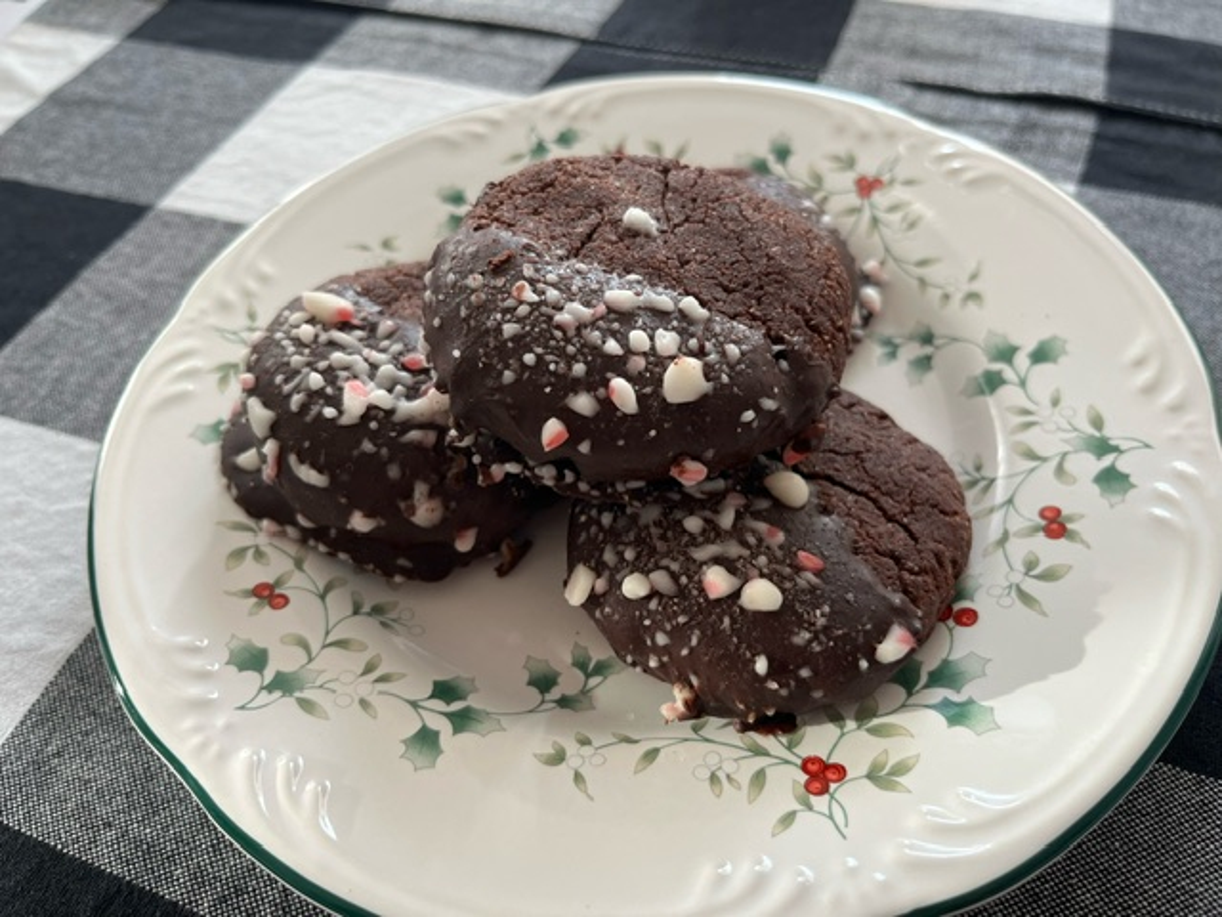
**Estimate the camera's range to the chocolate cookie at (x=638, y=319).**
Approximately 24.2 centimeters.

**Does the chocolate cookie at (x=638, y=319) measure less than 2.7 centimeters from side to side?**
No.

